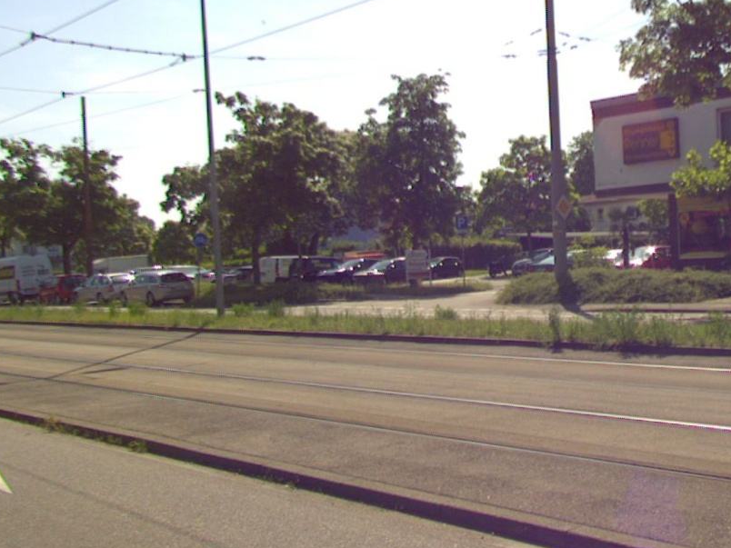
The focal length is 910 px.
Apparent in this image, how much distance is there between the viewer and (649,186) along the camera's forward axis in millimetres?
31946

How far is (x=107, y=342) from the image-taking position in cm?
2247

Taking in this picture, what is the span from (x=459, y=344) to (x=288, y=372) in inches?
121

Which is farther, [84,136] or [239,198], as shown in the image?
[84,136]

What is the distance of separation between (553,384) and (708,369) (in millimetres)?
2111

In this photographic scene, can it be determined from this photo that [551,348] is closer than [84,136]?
Yes

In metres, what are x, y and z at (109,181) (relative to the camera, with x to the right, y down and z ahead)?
(-14.00, -5.08, 54.51)

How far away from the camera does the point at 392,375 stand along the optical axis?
481 inches

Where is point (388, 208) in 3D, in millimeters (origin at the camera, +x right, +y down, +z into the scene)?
(1189, -2916, 42173)

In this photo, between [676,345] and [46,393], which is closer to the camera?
[676,345]

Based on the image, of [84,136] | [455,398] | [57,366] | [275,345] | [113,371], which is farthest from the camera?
[84,136]

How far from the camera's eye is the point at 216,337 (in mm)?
21140

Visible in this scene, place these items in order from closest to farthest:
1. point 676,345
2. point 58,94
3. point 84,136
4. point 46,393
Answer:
point 676,345 < point 46,393 < point 58,94 < point 84,136

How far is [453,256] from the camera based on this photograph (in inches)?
2891

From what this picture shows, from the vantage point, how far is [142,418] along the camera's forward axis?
399 inches

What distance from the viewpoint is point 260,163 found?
3753 centimetres

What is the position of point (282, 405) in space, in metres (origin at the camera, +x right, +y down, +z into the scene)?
(-0.87, 1.41, 10.39)

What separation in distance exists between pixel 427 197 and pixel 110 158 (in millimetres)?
24225

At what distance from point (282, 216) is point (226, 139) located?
13.6 ft

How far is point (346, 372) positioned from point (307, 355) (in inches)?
116

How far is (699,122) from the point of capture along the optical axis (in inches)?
1186

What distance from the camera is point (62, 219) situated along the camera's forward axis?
5518 cm

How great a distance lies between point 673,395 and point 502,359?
4.64m
